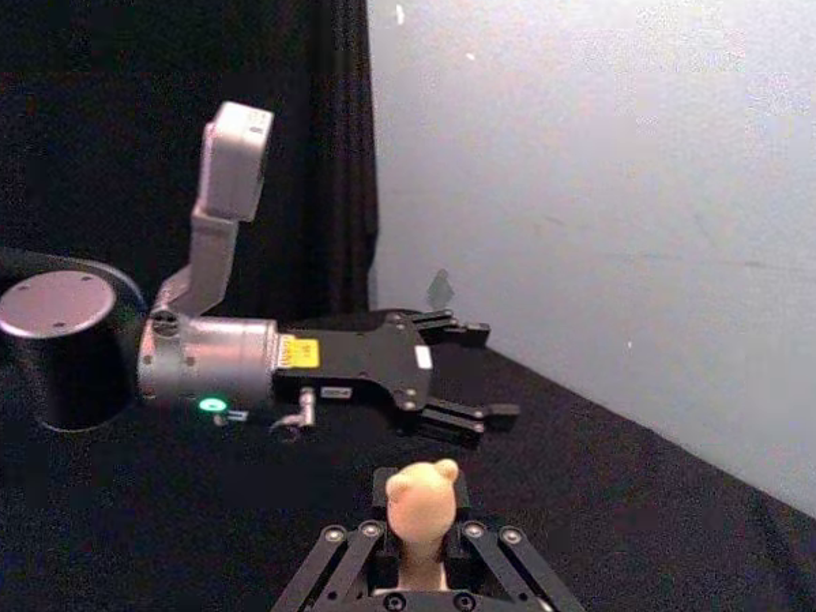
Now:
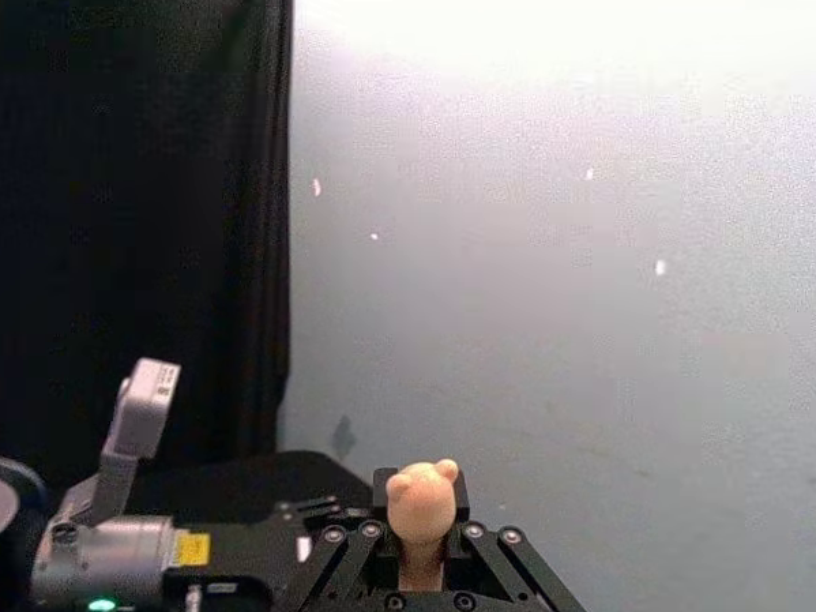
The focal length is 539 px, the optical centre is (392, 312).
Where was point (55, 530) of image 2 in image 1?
[154, 319]
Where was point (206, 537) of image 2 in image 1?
[314, 342]
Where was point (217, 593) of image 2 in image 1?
[331, 398]
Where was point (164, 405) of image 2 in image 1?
[258, 147]
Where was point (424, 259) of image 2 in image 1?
[534, 69]
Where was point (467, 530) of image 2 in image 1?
on the gripper
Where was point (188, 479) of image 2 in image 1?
hidden
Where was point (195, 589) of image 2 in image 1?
[308, 391]
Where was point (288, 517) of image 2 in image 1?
[401, 327]
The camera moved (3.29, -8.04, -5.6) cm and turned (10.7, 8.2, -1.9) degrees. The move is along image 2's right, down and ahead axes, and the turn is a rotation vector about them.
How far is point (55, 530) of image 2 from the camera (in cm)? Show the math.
In image 1: (154, 319)
Lens distortion: small
With the camera's turn undone = (154, 319) rotated by (-10.7, -8.2, 1.9) degrees = (47, 416)
Parallax in y = 416 − 530 = -114 px
Pixels from centre = 416 − 312 = 104 px
Depth = (focal length × move down − pixels from centre × move ahead) / parallax = (539 × (-8.04) − 104 × (-5.6)) / (-114) = (-4333.56 − (-582.4)) / (-114) = -3751.16 / (-114) = 32.9 cm
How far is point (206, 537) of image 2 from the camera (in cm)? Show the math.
In image 1: (314, 342)
Lens distortion: small
With the camera's turn undone = (314, 342) rotated by (-10.7, -8.2, 1.9) degrees = (227, 444)
Parallax in y = 444 − 537 = -93 px
Pixels from centre = 444 − 312 = 132 px
Depth = (focal length × move down − pixels from centre × move ahead) / parallax = (539 × (-8.04) − 132 × (-5.6)) / (-93) = (-4333.56 − (-739.2)) / (-93) = -3594.36 / (-93) = 38.6 cm
